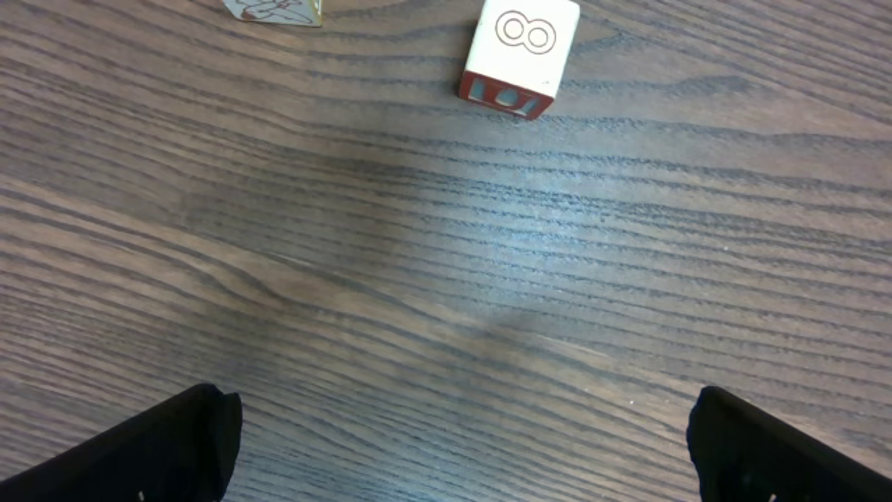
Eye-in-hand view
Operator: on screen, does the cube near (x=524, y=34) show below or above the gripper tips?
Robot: above
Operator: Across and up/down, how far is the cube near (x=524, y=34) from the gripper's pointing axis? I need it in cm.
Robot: right by 2.4, up by 7.2
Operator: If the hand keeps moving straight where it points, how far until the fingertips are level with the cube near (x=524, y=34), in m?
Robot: 0.083
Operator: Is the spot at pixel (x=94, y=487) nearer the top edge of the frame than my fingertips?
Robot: no
